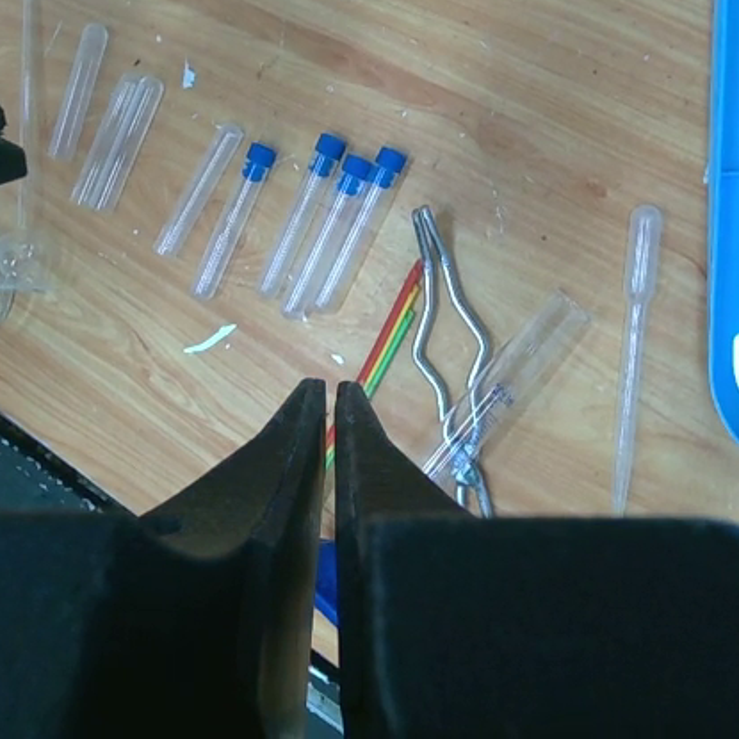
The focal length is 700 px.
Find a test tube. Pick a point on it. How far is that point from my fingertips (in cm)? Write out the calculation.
Where the fingertips would meet: pixel (329, 398), depth ≈ 14.9 cm
Test tube: pixel (332, 146), depth ≈ 32.5 cm
Forward = object depth − fingertip depth = 32.5 − 14.9 = 17.6 cm
Right of the fingertips ≈ -0.6 cm
Down from the fingertips ≈ -9.5 cm
Total distance = √(forward² + right² + down²) = √(17.6² + (-0.6)² + (-9.5)²) = 20.0 cm
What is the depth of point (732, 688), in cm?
2.9
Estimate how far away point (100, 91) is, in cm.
37.8
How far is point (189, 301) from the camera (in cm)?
36.4
